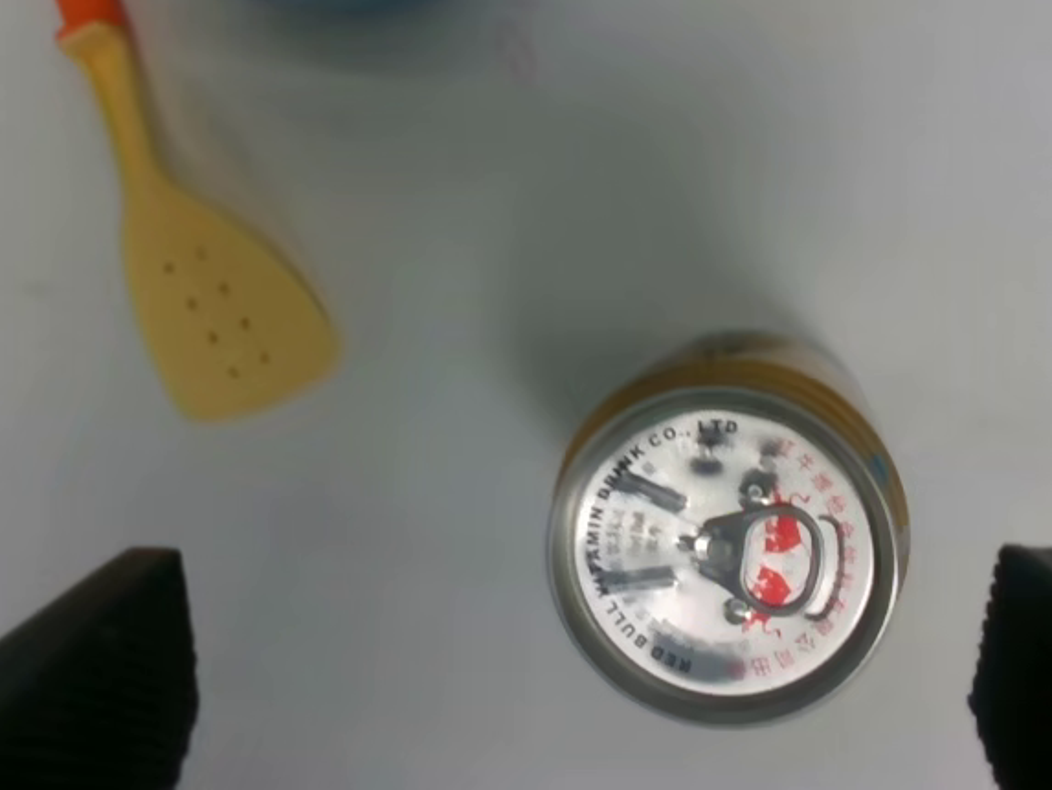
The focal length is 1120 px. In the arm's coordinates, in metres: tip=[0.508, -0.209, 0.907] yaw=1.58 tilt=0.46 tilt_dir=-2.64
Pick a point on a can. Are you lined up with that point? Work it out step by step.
Can: pixel (729, 524)
Going straight down, the gripper lands at: (665, 530)
Gap right in the picture ≈ 0.011 m
Gap up in the picture ≈ 0.002 m
Picture right, in the arm's axes = (cos(yaw), sin(yaw)) = (cos(1.58), sin(1.58)) = (-0.009, 1.000)
Picture up, in the arm's axes = (-sin(yaw), cos(yaw)) = (-1.000, -0.009)
Move = gap right × picture right + gap up × picture up = 0.011 × (-0.009, 1.000) + 0.002 × (-1.000, -0.009) = (-0.002, 0.011) m
Target = tip + move = (0.508, -0.209) + (-0.002, 0.011) = (0.506, -0.198) m
Distance to move = √((-0.002)² + 0.011²) = 0.011 m
Lined up (within 0.02 m)? 0.011 < 0.02, so yes
